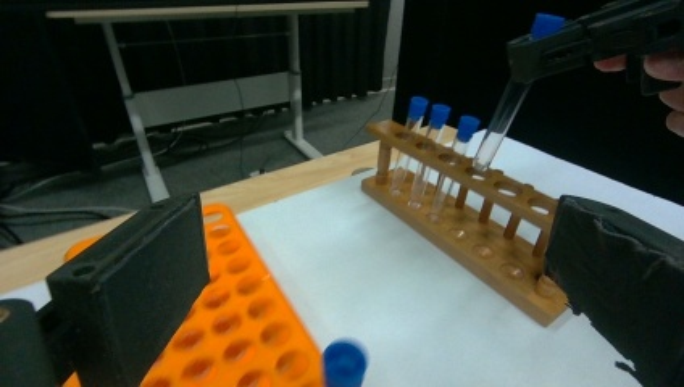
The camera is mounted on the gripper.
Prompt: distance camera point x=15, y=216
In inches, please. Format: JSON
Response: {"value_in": 53.9}

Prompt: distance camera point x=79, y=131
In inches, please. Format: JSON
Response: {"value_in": 52.1}

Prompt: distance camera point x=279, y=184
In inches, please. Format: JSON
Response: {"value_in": 18.8}

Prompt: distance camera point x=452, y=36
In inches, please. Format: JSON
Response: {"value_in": 50.1}

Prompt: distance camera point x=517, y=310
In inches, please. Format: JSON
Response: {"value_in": 11.3}

